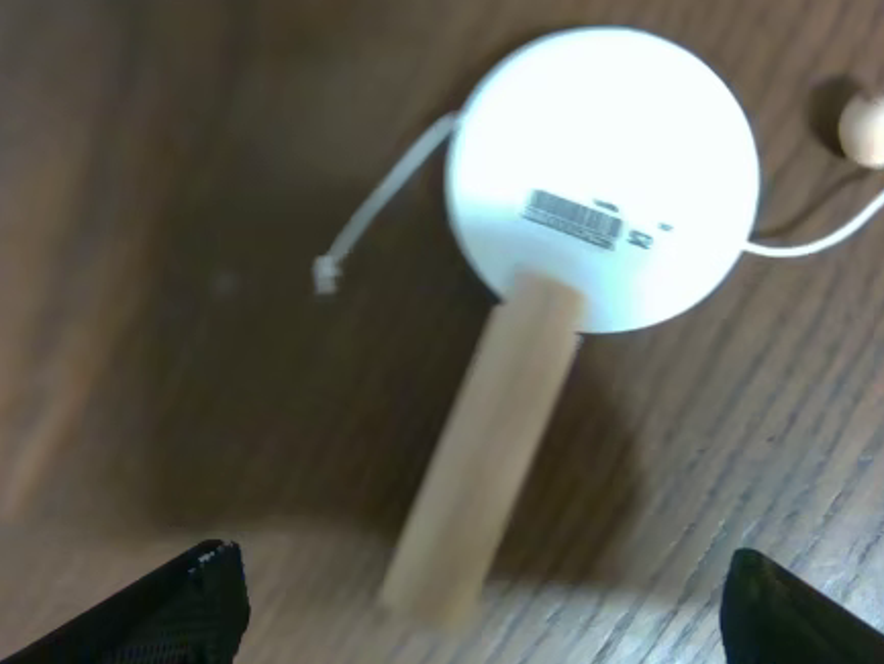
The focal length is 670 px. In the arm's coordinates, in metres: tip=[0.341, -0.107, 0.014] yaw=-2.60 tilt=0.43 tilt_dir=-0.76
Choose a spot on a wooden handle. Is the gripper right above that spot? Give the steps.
Wooden handle: pixel (490, 446)
Where the gripper would land: (489, 557)
Offset right in the image ≈ 0.001 m
Offset up in the image ≈ 0.018 m
Image right, in the arm's axes = (cos(yaw), sin(yaw)) = (cos(-2.60), sin(-2.60)) = (-0.857, -0.516)
Image up, in the arm's axes = (-sin(yaw), cos(yaw)) = (0.516, -0.857)
Move = offset right · image right + offset up · image up = 0.001 · (-0.857, -0.516) + 0.018 · (0.516, -0.857) = (0.008, -0.016) m
New position = tip + move = (0.341, -0.107) + (0.008, -0.016) = (0.349, -0.123) m
Length of the move = √(0.008² + (-0.016)²) = 0.018 m
Lined up (within 0.02 m)? 0.018 < 0.02, so yes
